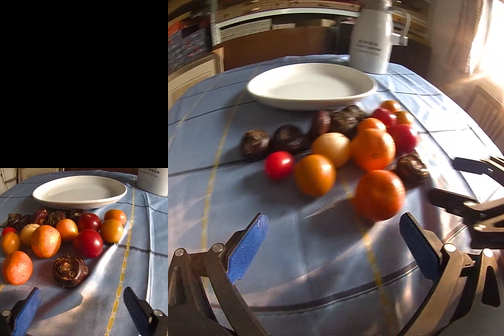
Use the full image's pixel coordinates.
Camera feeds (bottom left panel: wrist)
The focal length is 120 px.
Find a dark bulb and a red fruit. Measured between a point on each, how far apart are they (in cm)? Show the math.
Dark bulb: at (70, 270), depth ≈ 13.7 cm
Red fruit: at (88, 243), depth ≈ 15.1 cm
Gap across the image ≈ 3.9 cm
Depth gap = 15.1 - 13.7 = 1.4 cm
Total distance = sqrt(gap across the image^2 + depth gap^2) = sqrt(3.9^2 + 1.4^2) = 4.1 cm
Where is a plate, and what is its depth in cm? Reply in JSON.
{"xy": [80, 190], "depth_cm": 32.7}
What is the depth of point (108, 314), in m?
0.117
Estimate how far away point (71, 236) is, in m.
0.176
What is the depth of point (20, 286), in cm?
14.5
